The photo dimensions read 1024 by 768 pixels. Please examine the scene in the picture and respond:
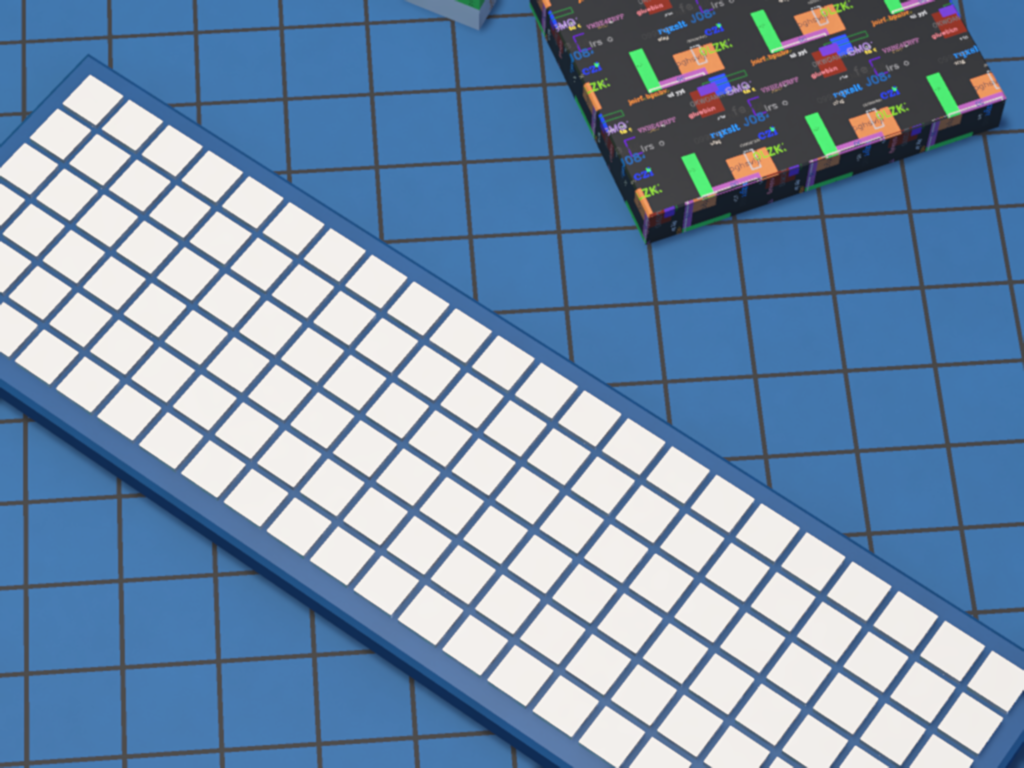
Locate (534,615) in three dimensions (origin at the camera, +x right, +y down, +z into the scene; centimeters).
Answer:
(0.8, 8.0, 108.1)

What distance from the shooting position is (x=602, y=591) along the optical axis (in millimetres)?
1083

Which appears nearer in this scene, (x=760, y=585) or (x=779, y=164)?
(x=760, y=585)

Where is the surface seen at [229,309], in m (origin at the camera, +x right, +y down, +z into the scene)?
(-0.102, -0.027, 1.134)

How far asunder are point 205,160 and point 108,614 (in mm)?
180

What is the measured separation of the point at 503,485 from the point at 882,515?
0.446ft

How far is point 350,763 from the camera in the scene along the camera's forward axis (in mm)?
1069

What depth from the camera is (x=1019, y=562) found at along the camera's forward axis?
1.110 metres

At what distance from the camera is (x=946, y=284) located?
45.83 inches

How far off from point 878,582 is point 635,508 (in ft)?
0.289

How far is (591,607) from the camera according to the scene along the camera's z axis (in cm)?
108.0

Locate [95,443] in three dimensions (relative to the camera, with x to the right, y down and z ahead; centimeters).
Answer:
(-14.7, 2.1, 111.0)

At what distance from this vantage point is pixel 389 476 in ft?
3.618

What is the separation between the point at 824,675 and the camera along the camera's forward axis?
1.069m

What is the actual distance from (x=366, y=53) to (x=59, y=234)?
5.68 inches

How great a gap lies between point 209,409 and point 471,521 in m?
0.102

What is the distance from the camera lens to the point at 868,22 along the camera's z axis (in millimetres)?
1195

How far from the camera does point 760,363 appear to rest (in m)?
1.147

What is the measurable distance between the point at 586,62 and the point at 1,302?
0.237 metres
